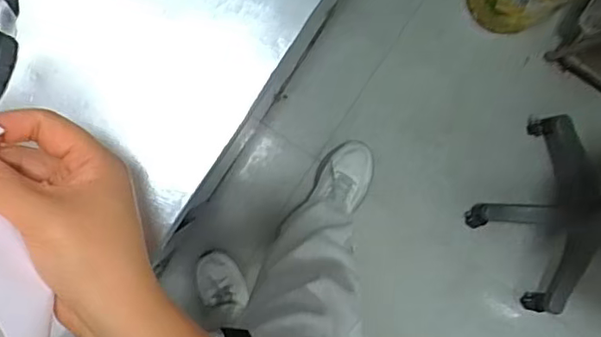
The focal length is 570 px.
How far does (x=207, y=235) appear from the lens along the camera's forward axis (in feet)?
3.827

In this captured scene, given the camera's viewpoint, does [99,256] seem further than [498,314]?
No

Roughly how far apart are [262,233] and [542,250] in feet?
1.939

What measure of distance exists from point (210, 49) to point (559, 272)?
106.0 cm

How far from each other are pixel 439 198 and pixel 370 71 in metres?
0.312

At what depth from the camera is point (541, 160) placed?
1.273 metres

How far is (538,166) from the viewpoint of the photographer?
4.183 ft

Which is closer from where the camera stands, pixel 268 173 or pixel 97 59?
pixel 97 59

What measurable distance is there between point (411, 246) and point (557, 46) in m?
0.531

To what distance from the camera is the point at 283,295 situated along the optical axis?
0.754 metres

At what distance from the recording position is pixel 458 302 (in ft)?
4.233

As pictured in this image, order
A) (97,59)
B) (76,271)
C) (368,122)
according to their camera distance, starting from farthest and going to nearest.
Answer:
(368,122)
(97,59)
(76,271)

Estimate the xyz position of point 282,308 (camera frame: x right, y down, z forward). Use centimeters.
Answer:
(-2.4, 17.8, 72.5)

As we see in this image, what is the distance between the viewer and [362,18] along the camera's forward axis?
1226 mm

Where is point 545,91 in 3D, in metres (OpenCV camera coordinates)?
(0.524, -0.165, 1.300)

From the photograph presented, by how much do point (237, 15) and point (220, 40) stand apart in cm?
2.1

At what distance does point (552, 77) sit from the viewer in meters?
1.314

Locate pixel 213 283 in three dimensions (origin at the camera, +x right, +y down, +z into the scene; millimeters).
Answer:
(-171, 226, 1100)

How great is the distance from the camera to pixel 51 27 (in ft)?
1.234

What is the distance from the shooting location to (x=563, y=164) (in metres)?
1.272

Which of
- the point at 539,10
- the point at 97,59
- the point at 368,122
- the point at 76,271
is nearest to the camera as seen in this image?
the point at 76,271

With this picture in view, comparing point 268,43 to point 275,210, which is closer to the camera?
point 268,43

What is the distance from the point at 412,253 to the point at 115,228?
41.52 inches
